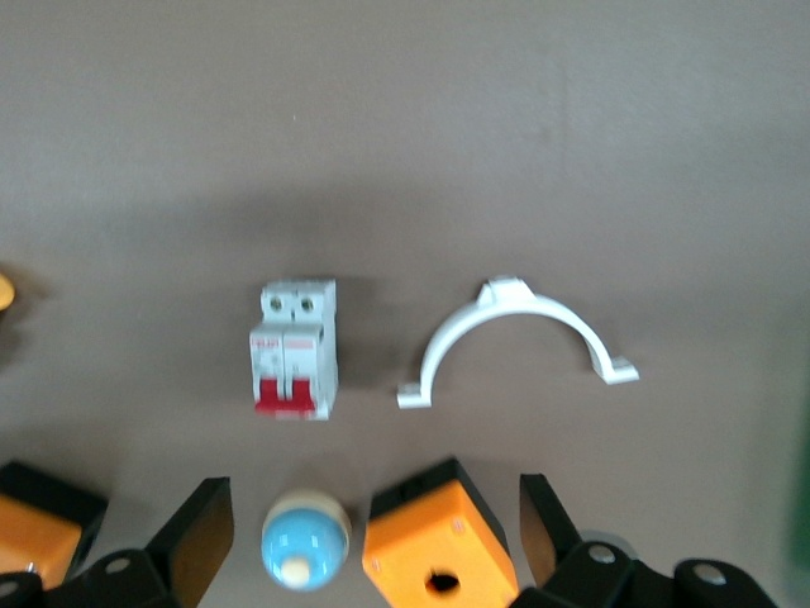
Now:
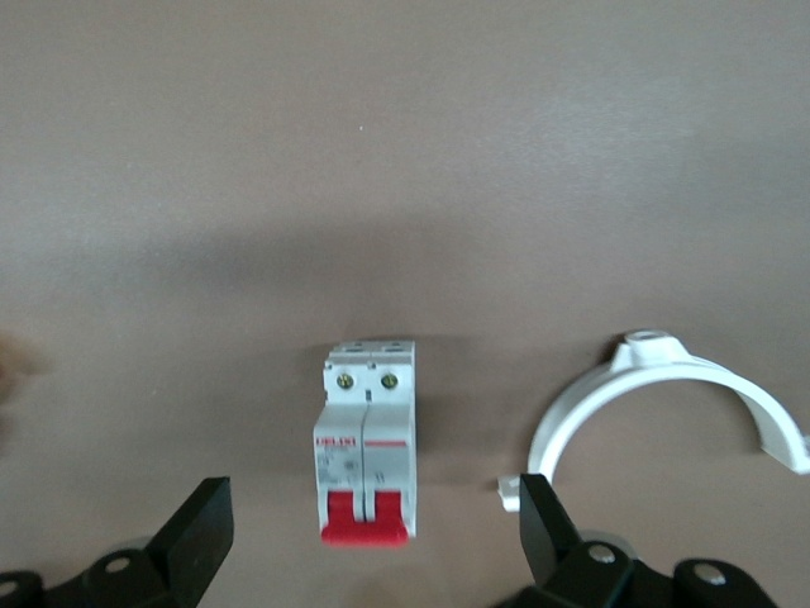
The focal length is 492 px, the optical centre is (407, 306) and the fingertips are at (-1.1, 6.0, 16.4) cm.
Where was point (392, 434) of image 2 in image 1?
[303, 337]
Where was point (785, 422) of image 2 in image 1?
[599, 346]
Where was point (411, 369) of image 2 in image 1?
[325, 298]
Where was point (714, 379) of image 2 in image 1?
[550, 314]
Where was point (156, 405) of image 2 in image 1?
[140, 325]
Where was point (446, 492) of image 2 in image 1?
[359, 394]
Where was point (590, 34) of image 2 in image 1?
[465, 53]
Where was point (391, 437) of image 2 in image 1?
[302, 339]
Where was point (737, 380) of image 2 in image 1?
[568, 315]
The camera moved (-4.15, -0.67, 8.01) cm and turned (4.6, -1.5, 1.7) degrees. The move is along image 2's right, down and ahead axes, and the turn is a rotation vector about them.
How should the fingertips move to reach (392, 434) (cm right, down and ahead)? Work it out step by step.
In image 1: (303, 337)
Lens distortion: small
Corrected for the turn = (303, 337) rotated by (-4.6, 1.5, -1.7) degrees = (317, 380)
Disparity in x = 317 − 392 = -75 px
Pixels from centre = 317 − 407 = -90 px
Depth = (focal length × move right − pixels from centre × move ahead) ÷ disparity = (492 × (-4.15) − (-90) × 8.01) ÷ (-75) = (-2041.8 − (-720.9)) ÷ (-75) = -1320.9 ÷ (-75) = 17.6 cm
Right of the camera = (x − centre x) × depth ÷ focal length = (392 − 407) × 17.6 ÷ 492 = -0.5 cm
Down from the camera = (y − centre y) × depth ÷ focal length = (434 − 306) × 17.6 ÷ 492 = 4.6 cm
From the fingertips = (right, down, depth) − fingertips = (-0.5, 4.6, 17.6) − (-1.1, 6.0, 16.4) = (0.6, -1.4, 1.2) cm
Between the fingers? maybe
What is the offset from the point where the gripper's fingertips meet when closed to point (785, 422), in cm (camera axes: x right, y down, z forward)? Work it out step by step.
In image 1: (599, 346)
Lens distortion: small
Corrected for the turn = (599, 346) rotated by (-4.6, 1.5, -1.7) degrees = (618, 381)
Disparity in x = 618 − 785 = -167 px
Pixels from centre = 618 − 407 = 211 px
Depth = (focal length × move right − pixels from centre × move ahead) ÷ disparity = (492 × (-4.15) − 211 × 8.01) ÷ (-167) = (-2041.8 − 1690.11) ÷ (-167) = -3731.91 ÷ (-167) = 22.3 cm
Right of the camera ≈ 17.4 cm
Down from the camera ≈ 5.4 cm
From the fingertips = (right, down, depth) − fingertips = (17.4, 5.4, 22.3) − (-1.1, 6.0, 16.4) = (18.5, -0.6, 5.9) cm
Between the fingers? no
